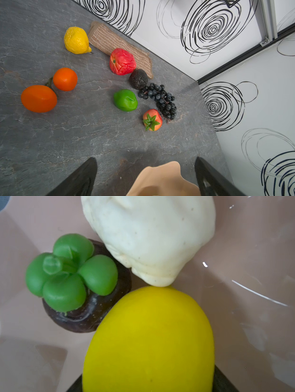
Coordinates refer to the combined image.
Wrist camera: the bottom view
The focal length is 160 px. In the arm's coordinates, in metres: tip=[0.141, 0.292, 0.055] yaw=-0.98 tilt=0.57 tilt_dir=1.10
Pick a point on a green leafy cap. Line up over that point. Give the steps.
Green leafy cap: pixel (71, 277)
Spot straight below the gripper: (148, 371)
Offset right in the picture: about -0.036 m
Offset up in the picture: about 0.052 m
Picture right, in the arm's axes = (cos(yaw), sin(yaw)) = (cos(-0.98), sin(-0.98)) = (0.557, -0.830)
Picture up, in the arm's axes = (-sin(yaw), cos(yaw)) = (0.830, 0.557)
Move = offset right * picture right + offset up * picture up = -0.036 * (0.557, -0.830) + 0.052 * (0.830, 0.557) = (0.023, 0.059) m
New position = tip + move = (0.141, 0.292) + (0.023, 0.059) = (0.164, 0.351) m
Length of the move = sqrt(0.023^2 + 0.059^2) = 0.063 m
Lined up to begin with (within 0.02 m)? 0.063 >= 0.02, so no
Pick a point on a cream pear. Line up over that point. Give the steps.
Cream pear: pixel (147, 213)
Spot straight below the gripper: (148, 371)
Offset right in the picture: about 0.008 m
Offset up in the picture: about 0.078 m
Picture right, in the arm's axes = (cos(yaw), sin(yaw)) = (cos(-0.98), sin(-0.98)) = (0.557, -0.830)
Picture up, in the arm's axes = (-sin(yaw), cos(yaw)) = (0.830, 0.557)
Move = offset right * picture right + offset up * picture up = 0.008 * (0.557, -0.830) + 0.078 * (0.830, 0.557) = (0.069, 0.037) m
New position = tip + move = (0.141, 0.292) + (0.069, 0.037) = (0.210, 0.329) m
Length of the move = sqrt(0.069^2 + 0.037^2) = 0.078 m
Lined up to begin with (within 0.02 m)? 0.078 >= 0.02, so no
